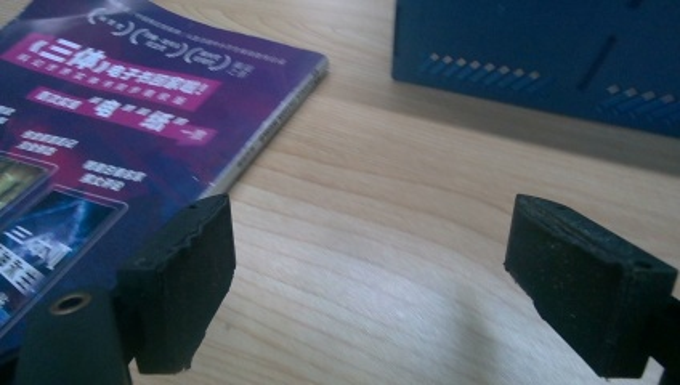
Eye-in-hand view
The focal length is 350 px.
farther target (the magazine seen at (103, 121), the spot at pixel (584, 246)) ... The magazine seen at (103, 121)
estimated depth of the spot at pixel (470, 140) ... 16 centimetres
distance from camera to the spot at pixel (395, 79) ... 19 centimetres
